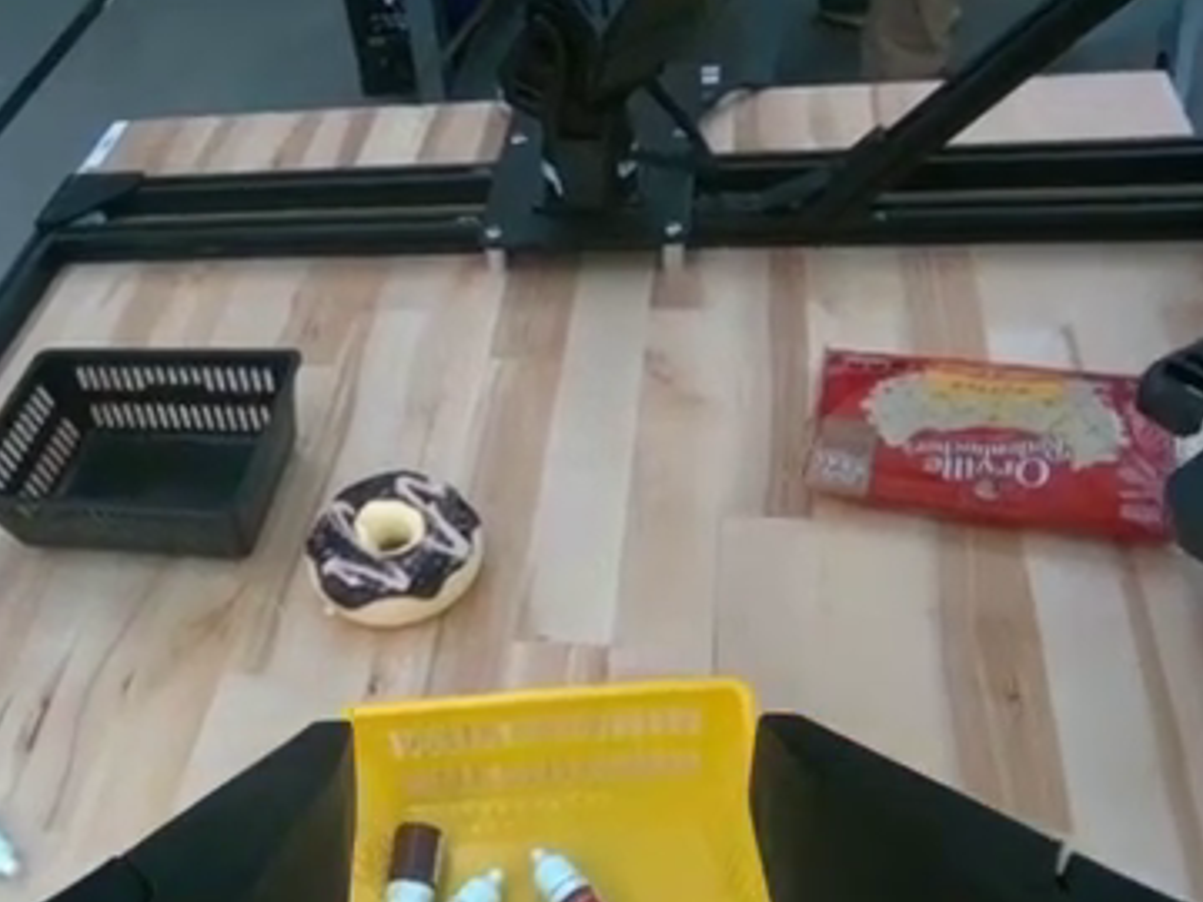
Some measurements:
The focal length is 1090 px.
Determine whether the chocolate donut at 399,529 is narrower than 5 inches. Yes
I want to know how far the chocolate donut at 399,529 is from the yellow basket at 589,773. 5.9 inches
